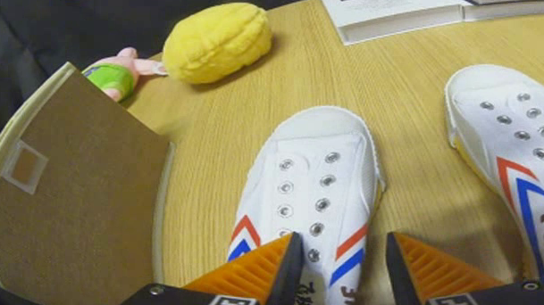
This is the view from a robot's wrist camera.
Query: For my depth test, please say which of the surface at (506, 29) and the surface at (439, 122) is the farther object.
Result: The surface at (506, 29)
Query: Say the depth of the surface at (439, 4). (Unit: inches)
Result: 11.4 inches
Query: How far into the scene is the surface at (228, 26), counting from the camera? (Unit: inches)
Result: 12.7 inches
